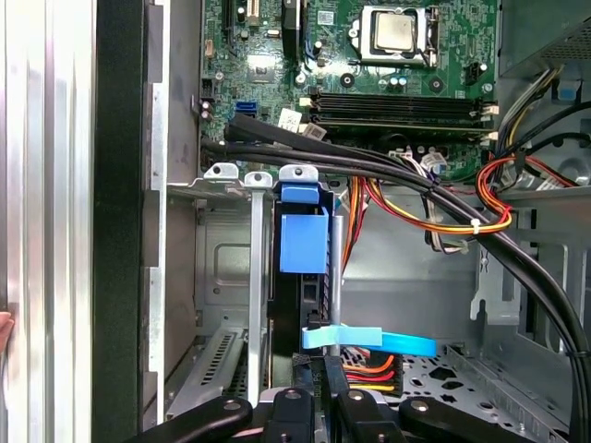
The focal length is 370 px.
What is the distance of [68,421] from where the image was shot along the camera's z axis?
0.321 m

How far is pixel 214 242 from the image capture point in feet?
1.030

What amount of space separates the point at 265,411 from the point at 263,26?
29.1 centimetres

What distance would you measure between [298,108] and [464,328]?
24.1cm

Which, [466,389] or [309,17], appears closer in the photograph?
[466,389]

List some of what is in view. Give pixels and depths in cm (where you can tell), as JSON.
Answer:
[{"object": "flat blue cable", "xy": [388, 342]}, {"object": "disk", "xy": [304, 242], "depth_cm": 16.3}]

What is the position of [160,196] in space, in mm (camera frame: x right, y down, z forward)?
(-56, -12, 151)

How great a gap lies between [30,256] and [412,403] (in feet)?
1.111

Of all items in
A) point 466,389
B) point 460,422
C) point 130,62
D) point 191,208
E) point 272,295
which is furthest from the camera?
point 191,208

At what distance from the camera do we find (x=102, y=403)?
0.145 m

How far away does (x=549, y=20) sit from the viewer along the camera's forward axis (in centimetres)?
25.4

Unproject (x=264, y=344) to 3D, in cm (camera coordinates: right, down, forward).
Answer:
(-1.4, 5.5, 16.8)

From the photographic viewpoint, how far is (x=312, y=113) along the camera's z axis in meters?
0.295

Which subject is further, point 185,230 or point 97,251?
point 185,230

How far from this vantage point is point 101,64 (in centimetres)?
14.2

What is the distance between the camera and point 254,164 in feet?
0.980

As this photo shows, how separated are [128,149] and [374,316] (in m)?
0.249

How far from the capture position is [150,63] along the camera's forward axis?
0.484 feet
